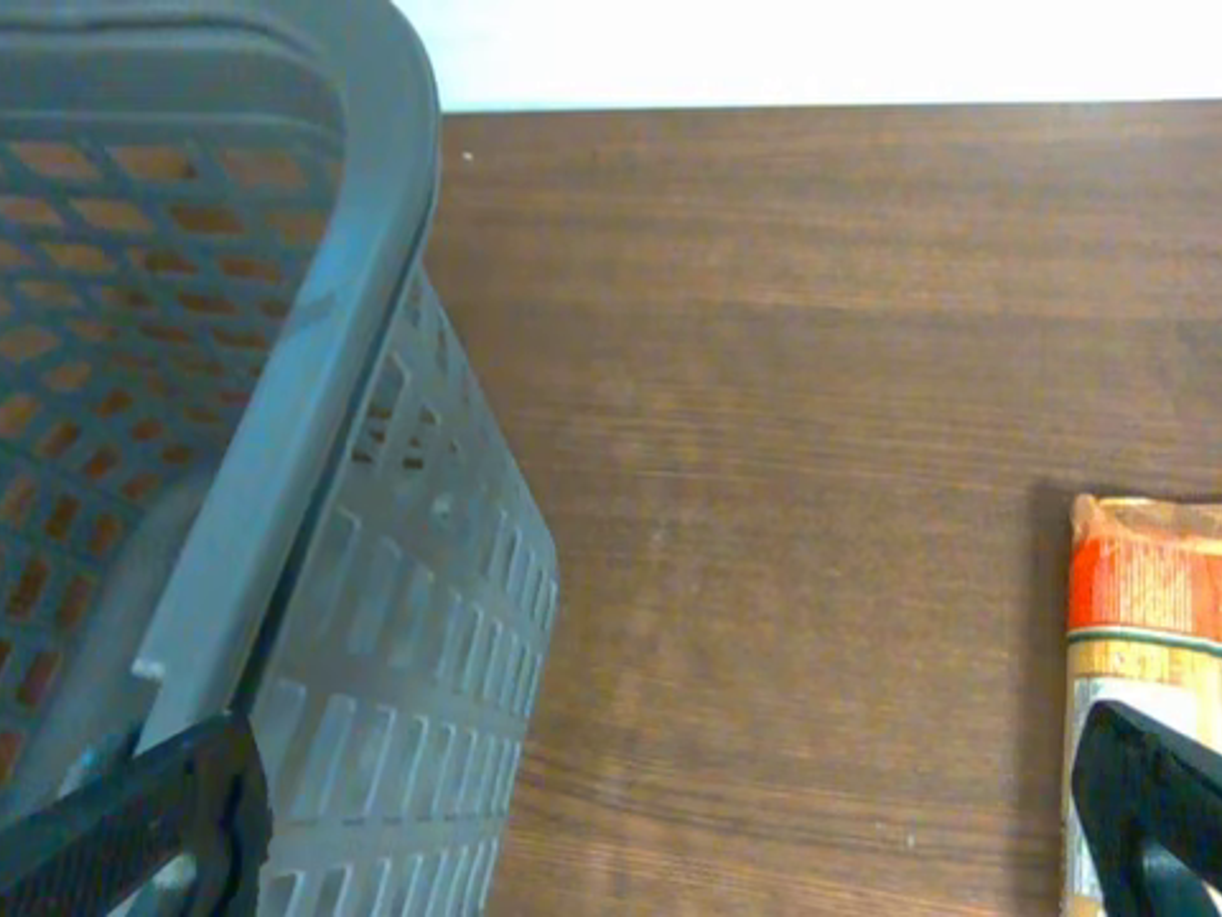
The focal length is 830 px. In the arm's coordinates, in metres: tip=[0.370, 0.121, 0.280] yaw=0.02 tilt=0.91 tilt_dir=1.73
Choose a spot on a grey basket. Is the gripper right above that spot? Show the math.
Grey basket: pixel (194, 411)
Where the gripper would land: (786, 824)
Gap right in the picture ≈ -0.284 m
Gap up in the picture ≈ 0.186 m
Picture right, in the arm's axes = (cos(yaw), sin(yaw)) = (cos(0.02), sin(0.02)) = (1.000, 0.020)
Picture up, in the arm's axes = (-sin(yaw), cos(yaw)) = (-0.020, 1.000)
Move = gap right * picture right + gap up * picture up = -0.284 * (1.000, 0.020) + 0.186 * (-0.020, 1.000) = (-0.288, 0.180) m
Target = tip + move = (0.370, 0.121) + (-0.288, 0.180) = (0.082, 0.301) m
Length of the move = sqrt((-0.288)^2 + 0.180^2) = 0.340 m
Lined up (within 0.02 m)? 0.340 >= 0.02, so no
